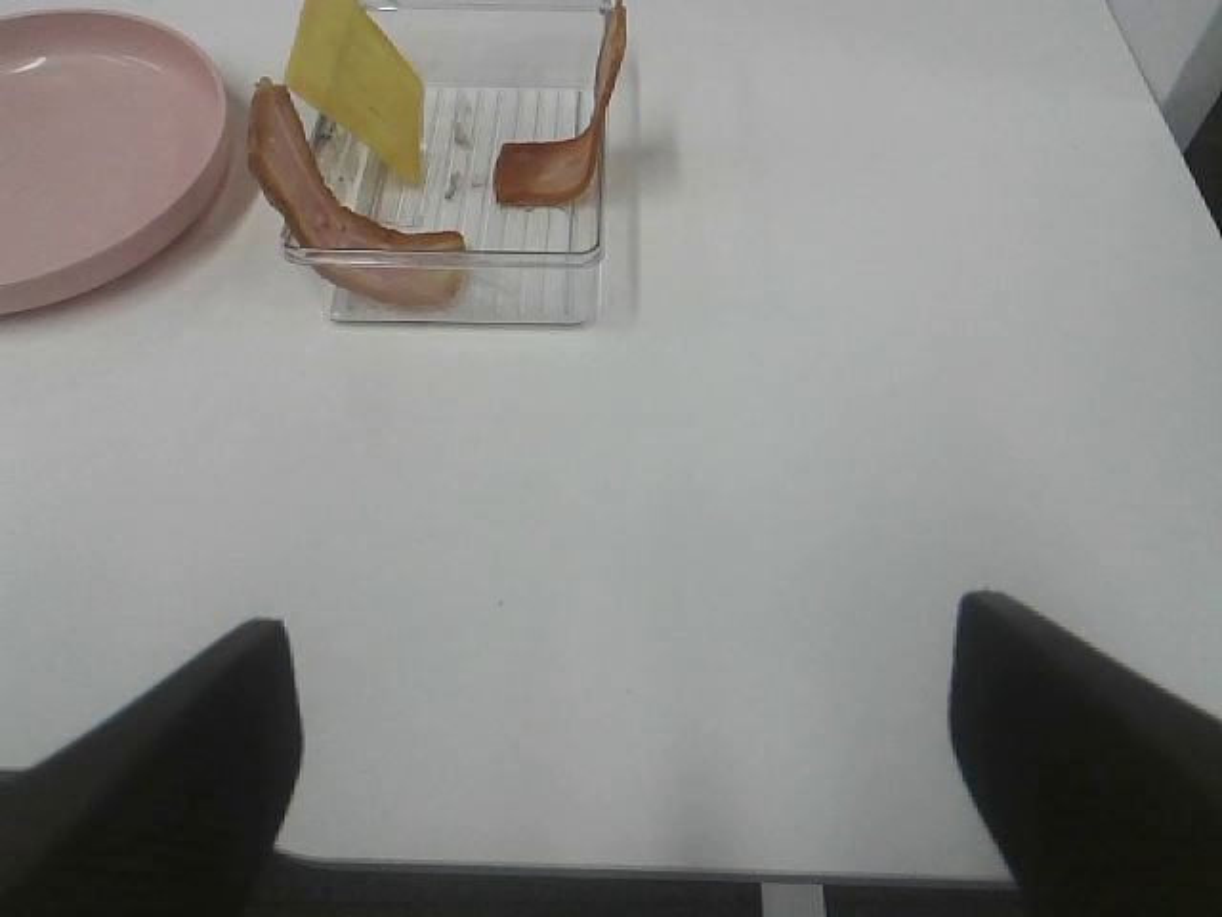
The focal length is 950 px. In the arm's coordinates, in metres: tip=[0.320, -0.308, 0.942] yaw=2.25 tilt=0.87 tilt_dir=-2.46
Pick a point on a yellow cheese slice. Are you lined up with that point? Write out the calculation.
Yellow cheese slice: pixel (350, 71)
Going straight down, the gripper lands at: (591, 842)
Gap right in the picture ≈ -0.116 m
Gap up in the picture ≈ 0.334 m
Picture right, in the arm's axes = (cos(yaw), sin(yaw)) = (cos(2.25), sin(2.25)) = (-0.628, 0.778)
Picture up, in the arm's axes = (-sin(yaw), cos(yaw)) = (-0.778, -0.628)
Move = gap right × picture right + gap up × picture up = -0.116 × (-0.628, 0.778) + 0.334 × (-0.778, -0.628) = (-0.187, -0.300) m
Goal = tip + move = (0.320, -0.308) + (-0.187, -0.300) = (0.133, -0.608) m
Distance to move = √((-0.187)² + (-0.300)²) = 0.354 m
Lined up (within 0.02 m)? 0.354 ≥ 0.02, so no
